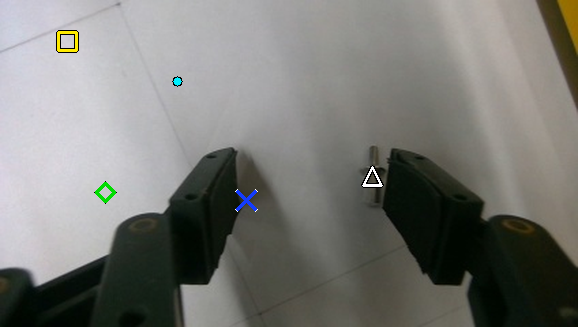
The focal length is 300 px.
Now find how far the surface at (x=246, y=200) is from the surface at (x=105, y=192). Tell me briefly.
Approximately 51 mm.
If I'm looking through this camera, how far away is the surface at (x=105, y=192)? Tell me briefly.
I'd estimate 106 mm.
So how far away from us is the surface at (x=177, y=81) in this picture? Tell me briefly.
Roughly 106 mm.
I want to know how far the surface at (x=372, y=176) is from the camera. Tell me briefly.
Depth: 109 mm.
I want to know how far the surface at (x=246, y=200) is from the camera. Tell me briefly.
Roughly 108 mm.
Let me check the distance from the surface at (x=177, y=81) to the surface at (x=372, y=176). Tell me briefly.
The distance is about 78 mm.
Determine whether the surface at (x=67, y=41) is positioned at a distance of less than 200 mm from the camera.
yes
